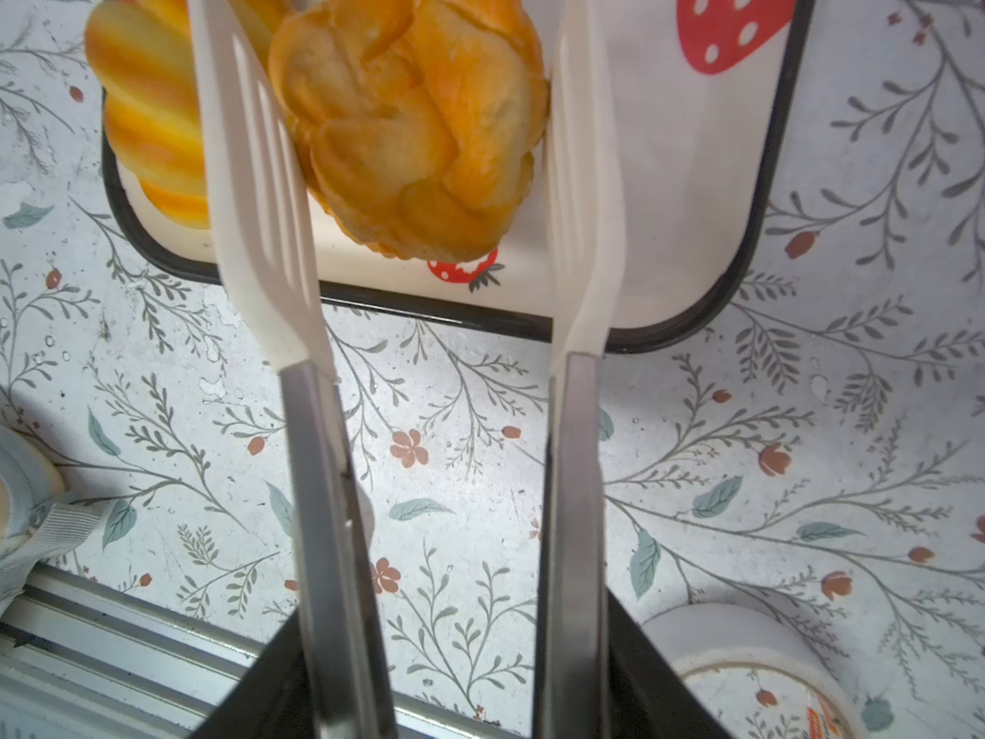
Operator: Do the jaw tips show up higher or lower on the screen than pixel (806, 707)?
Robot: Higher
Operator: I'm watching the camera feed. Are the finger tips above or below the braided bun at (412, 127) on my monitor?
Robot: Below
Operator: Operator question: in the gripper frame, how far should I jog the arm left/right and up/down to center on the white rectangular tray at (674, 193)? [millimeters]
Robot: Right 84 mm / up 70 mm
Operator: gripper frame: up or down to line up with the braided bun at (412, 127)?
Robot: Up
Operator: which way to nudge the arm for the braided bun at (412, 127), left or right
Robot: Left
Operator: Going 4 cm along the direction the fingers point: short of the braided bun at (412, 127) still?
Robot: Yes
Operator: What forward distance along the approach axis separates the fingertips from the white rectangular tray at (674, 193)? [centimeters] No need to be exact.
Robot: Approx. 11 cm
